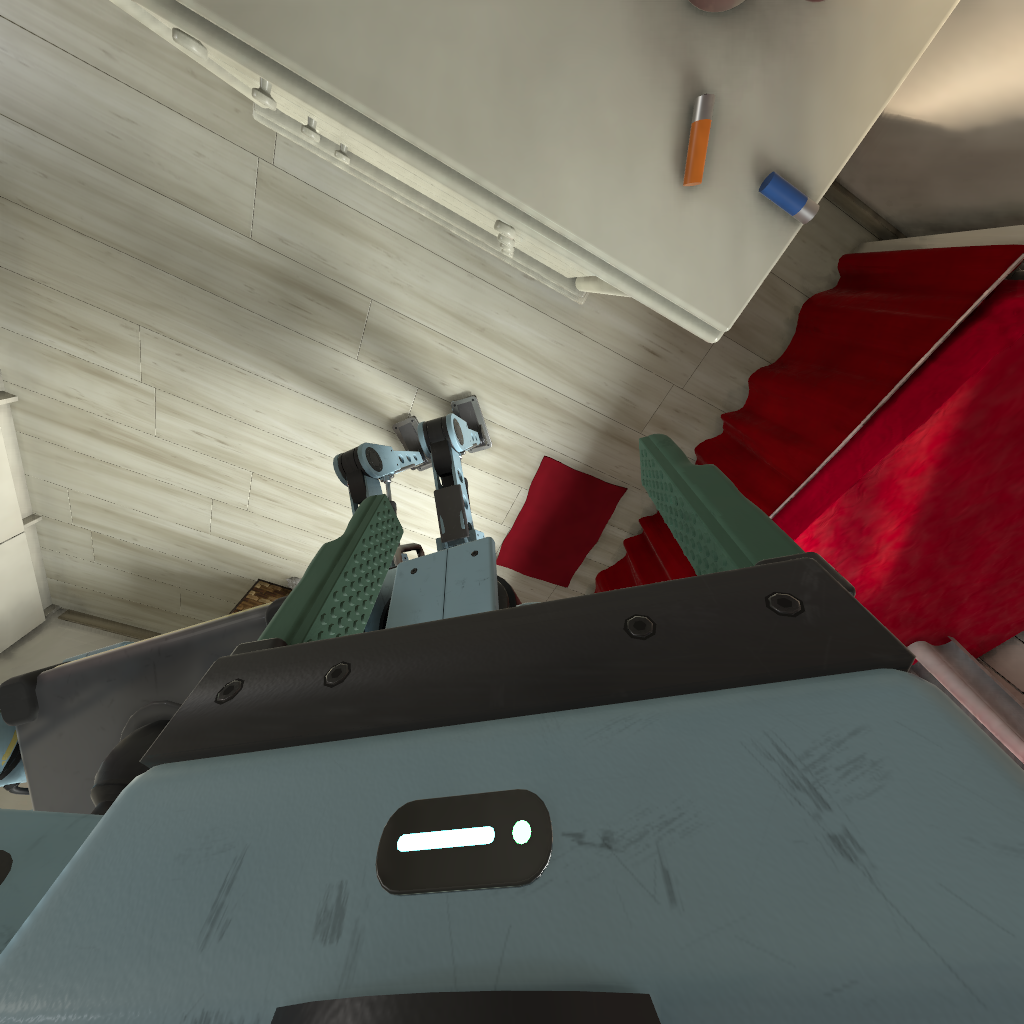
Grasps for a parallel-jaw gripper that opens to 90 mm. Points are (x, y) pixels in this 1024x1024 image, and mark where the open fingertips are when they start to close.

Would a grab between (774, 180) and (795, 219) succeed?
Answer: No

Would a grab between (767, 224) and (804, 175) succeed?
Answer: Yes

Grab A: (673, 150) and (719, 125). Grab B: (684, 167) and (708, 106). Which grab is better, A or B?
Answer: A

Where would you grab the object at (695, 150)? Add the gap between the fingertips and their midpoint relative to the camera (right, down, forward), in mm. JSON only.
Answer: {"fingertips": [[672, 148], [717, 143]], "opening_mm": 34, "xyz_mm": [143, -286, 296]}

